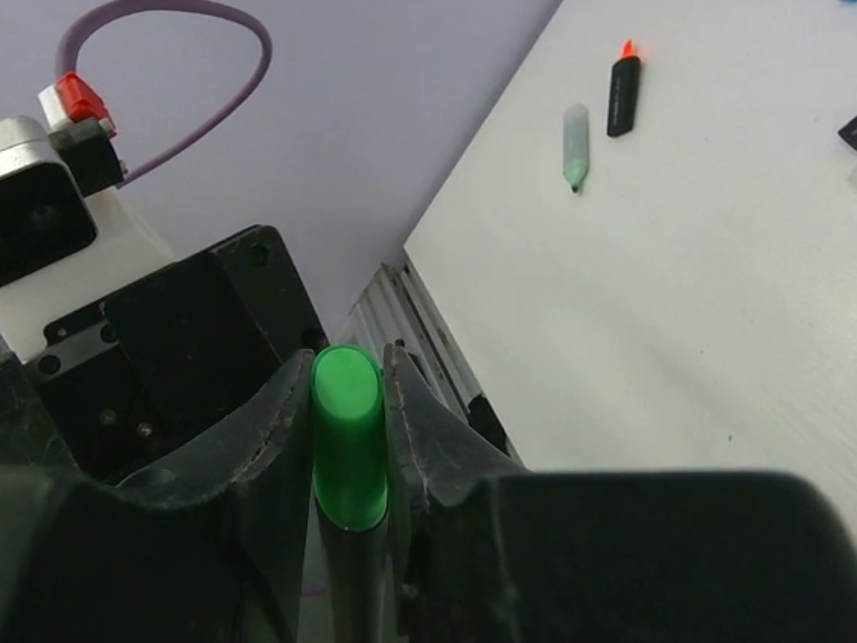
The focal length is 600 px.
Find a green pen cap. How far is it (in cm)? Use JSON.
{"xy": [347, 380], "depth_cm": 13.1}
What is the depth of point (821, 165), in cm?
36.3
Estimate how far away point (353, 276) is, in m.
0.852
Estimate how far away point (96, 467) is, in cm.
18.3
